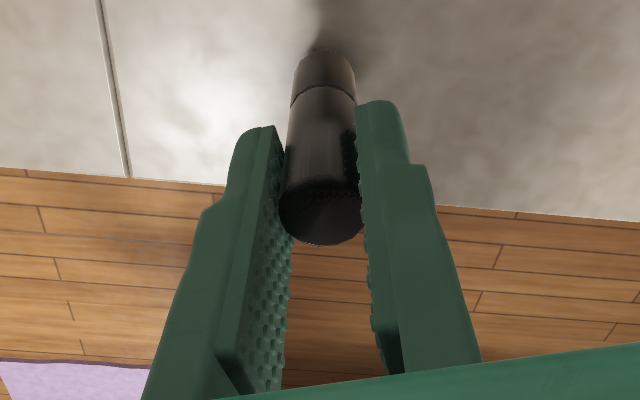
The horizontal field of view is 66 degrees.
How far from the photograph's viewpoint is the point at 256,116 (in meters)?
0.180

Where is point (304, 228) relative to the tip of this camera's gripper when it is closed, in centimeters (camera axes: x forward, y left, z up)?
(-3.2, 0.5, -2.9)

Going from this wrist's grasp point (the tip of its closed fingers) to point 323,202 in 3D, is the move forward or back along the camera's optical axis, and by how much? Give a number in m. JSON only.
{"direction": "back", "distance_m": 0.036}

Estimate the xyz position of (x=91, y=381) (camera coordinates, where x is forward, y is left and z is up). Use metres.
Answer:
(1.689, 0.789, -0.627)

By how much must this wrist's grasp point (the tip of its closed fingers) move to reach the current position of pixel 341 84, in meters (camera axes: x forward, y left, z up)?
(0.000, -0.005, 0.011)

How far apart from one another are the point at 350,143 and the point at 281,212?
25mm

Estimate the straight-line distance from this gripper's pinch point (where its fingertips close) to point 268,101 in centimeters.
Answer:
3.9

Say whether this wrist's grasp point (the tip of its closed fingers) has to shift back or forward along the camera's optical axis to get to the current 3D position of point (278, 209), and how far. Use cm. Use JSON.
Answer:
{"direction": "back", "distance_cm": 3.4}

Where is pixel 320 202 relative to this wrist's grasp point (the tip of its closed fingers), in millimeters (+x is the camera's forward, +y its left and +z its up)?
(-36, 1, -23)

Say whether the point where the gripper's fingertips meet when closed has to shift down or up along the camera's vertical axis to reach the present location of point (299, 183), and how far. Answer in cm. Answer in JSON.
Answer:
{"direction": "down", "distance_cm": 1.9}

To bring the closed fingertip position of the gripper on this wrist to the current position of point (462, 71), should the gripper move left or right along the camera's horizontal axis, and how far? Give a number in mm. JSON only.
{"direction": "right", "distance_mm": 48}

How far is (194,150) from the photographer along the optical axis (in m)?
0.189

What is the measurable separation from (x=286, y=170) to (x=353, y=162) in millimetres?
16

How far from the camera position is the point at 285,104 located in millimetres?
177

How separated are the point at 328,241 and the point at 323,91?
4.6cm

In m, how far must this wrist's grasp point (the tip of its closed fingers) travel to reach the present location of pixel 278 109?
0.039

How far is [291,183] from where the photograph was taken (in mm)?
107

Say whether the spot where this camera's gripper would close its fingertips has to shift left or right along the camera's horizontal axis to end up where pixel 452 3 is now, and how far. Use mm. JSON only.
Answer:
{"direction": "right", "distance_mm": 41}

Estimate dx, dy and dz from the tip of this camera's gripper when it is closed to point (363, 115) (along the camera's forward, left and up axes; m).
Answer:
(-0.026, -0.009, -0.002)

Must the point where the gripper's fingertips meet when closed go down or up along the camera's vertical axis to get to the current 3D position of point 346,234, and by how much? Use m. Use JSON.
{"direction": "down", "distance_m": 0.031}
